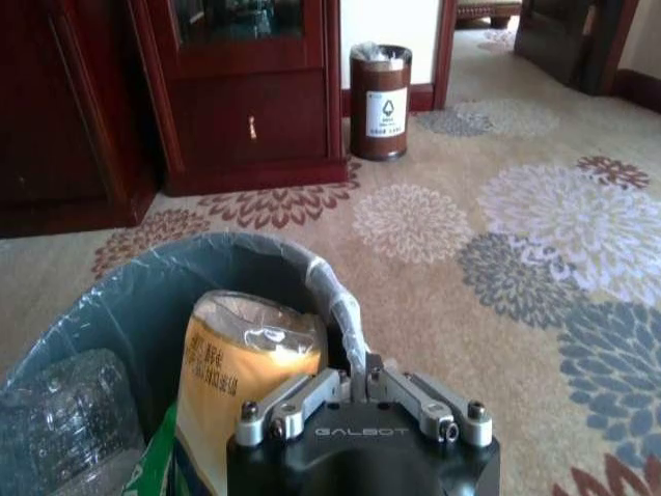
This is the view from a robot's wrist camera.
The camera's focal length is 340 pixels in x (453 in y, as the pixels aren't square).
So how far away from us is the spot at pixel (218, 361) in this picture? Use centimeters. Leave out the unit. 15.1
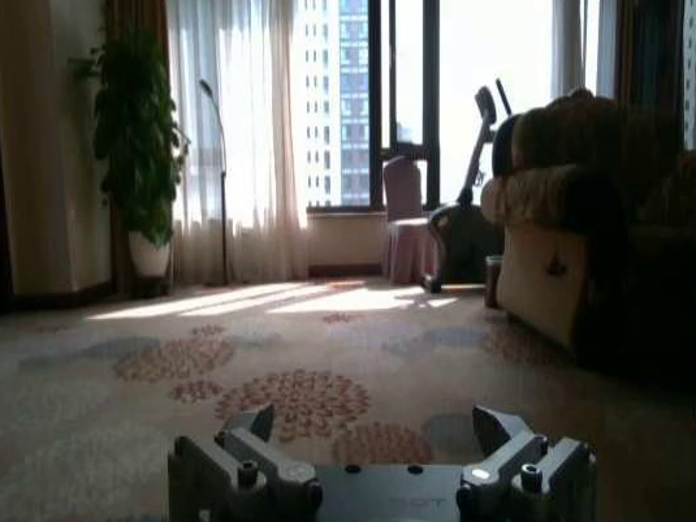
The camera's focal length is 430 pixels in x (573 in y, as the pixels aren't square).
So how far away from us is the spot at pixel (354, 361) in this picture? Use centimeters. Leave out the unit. 198.0
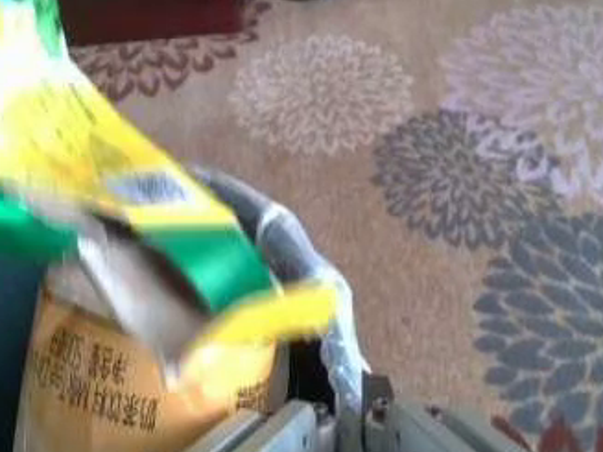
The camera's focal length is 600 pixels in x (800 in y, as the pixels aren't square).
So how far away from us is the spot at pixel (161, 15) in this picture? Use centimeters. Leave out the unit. 123.1
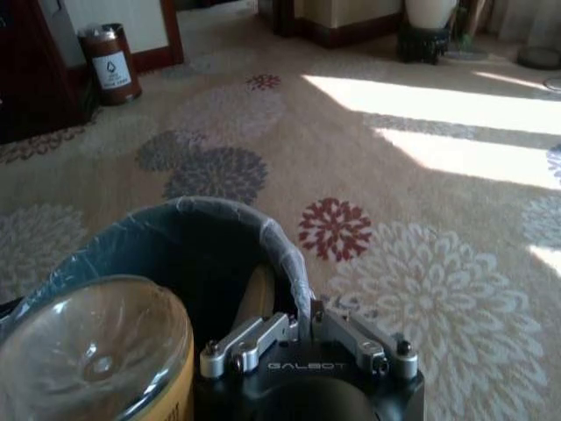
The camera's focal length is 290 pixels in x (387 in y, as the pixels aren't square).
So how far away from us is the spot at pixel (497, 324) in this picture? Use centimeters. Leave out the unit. 60.5
